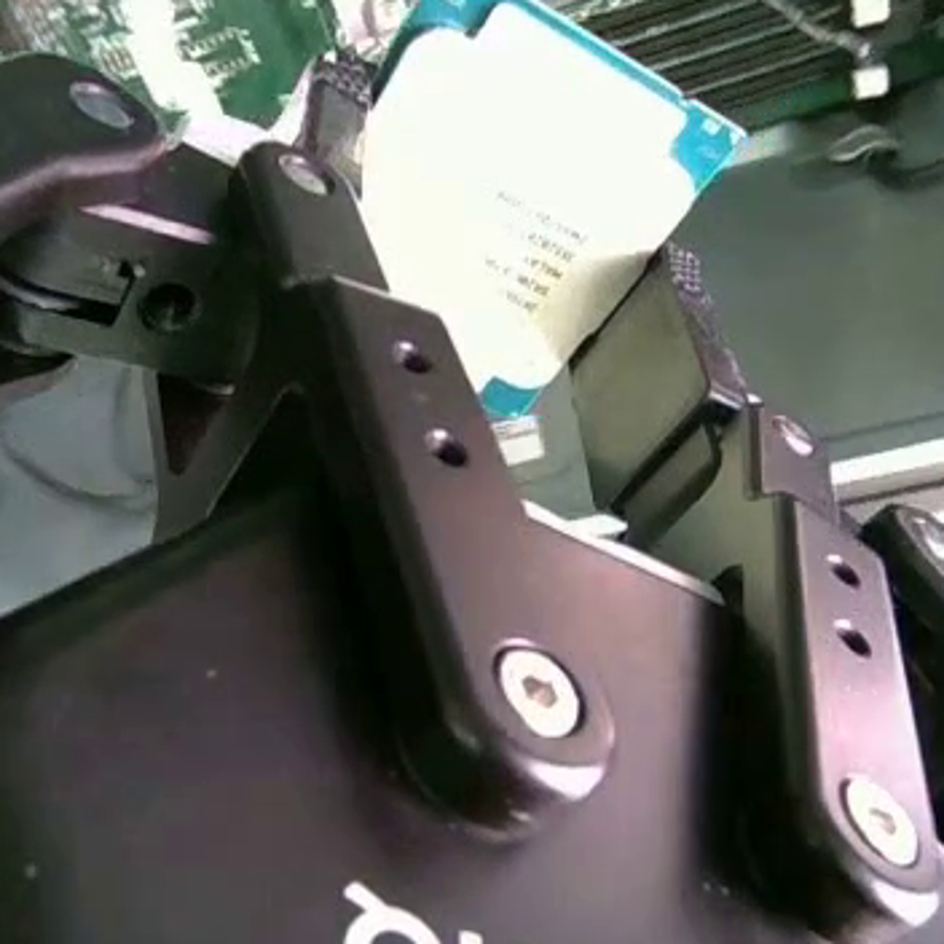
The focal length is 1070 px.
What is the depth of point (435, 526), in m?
0.067
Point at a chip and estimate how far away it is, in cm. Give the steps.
Pixel: (553, 172)
Endpoints: (371, 115), (620, 274)
Apparent span = sqrt((620 - 371)^2 + (274 - 115)^2) = 295 px
True span: about 3.8 cm
Distance from the camera = focal length * true span / apparent span = 1070 * 3.8 / 295 = 13.8 cm
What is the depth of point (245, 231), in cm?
9.8
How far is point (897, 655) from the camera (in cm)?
8.4
